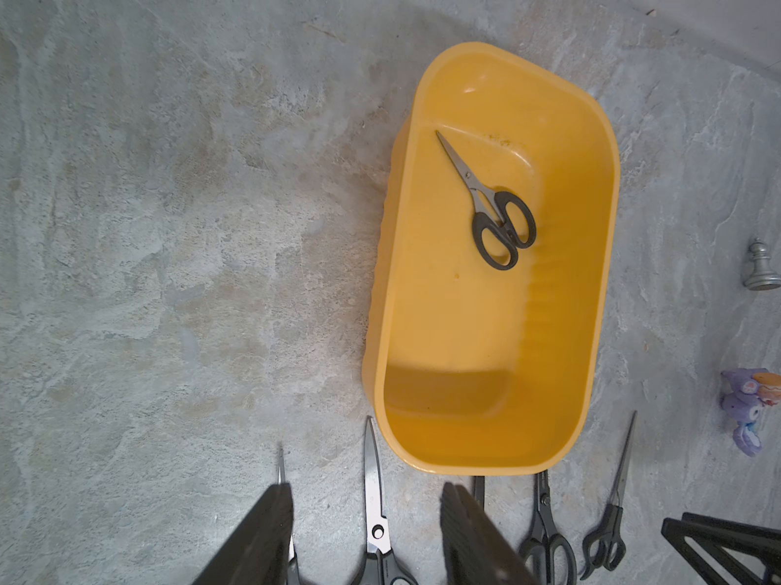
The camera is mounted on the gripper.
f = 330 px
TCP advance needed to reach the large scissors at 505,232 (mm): 206
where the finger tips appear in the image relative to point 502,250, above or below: below
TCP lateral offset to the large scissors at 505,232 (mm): right 110
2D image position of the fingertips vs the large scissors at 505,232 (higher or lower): lower
